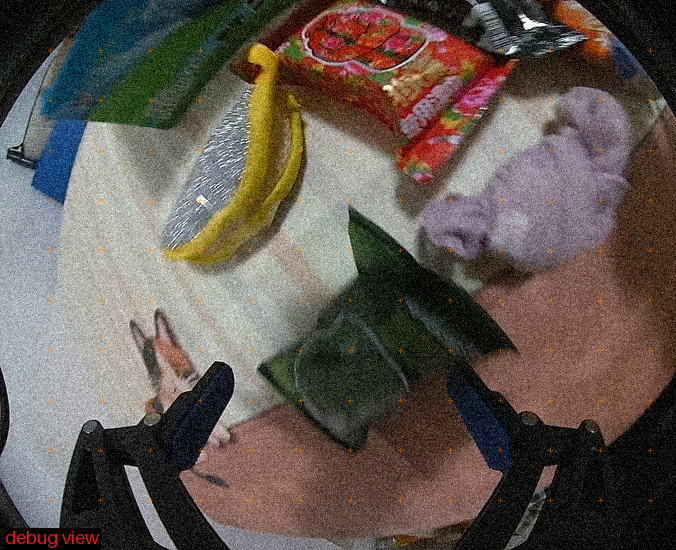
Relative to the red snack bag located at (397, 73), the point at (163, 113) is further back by one inch.
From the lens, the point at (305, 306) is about four inches away.
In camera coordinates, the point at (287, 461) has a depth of five inches.
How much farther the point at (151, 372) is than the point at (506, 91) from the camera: three inches.
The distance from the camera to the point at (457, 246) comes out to three inches.
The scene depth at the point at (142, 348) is six inches.
